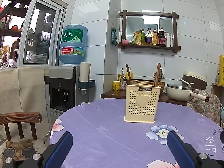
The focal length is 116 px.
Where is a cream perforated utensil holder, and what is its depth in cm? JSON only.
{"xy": [142, 105], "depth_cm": 45.9}
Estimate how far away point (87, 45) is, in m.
1.092
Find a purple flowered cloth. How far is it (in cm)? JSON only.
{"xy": [119, 146], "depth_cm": 30.5}
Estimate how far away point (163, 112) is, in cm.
60.3
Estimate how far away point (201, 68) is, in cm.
115.3
